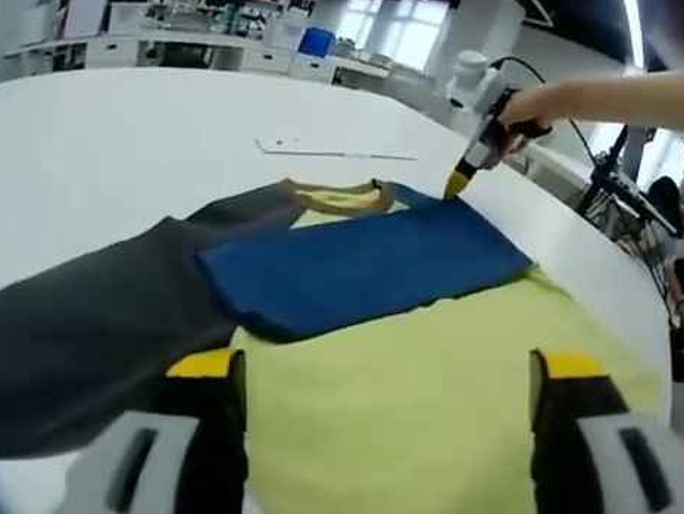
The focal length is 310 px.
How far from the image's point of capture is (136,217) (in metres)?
0.22

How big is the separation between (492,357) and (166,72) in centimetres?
90.2

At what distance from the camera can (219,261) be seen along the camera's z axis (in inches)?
8.10

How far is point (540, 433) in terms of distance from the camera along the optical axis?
0.07 meters

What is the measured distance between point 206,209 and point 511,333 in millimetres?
280

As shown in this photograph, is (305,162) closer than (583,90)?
No

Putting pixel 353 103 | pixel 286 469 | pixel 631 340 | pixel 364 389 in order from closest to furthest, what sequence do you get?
1. pixel 286 469
2. pixel 364 389
3. pixel 631 340
4. pixel 353 103

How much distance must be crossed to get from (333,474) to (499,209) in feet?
1.55

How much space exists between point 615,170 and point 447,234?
0.77m

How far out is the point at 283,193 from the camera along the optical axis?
0.997 feet

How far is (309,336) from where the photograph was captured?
0.19 m

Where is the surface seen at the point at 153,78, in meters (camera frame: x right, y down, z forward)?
(-0.473, -0.400, 0.553)

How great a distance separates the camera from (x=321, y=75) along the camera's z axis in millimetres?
2196

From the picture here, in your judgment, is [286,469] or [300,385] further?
[300,385]

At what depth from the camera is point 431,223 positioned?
0.34 m

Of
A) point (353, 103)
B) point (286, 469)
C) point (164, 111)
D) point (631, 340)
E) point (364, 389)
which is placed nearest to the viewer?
point (286, 469)

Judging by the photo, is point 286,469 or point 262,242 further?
point 262,242

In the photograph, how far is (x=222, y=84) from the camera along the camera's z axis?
2.060 ft

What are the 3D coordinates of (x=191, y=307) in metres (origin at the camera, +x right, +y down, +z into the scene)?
(-0.093, 0.032, 0.175)

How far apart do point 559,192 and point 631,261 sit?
190.4 cm

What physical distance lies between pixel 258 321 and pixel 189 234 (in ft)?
0.32

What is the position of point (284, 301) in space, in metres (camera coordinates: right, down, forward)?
(-0.037, 0.028, 0.195)

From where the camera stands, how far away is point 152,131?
343 mm
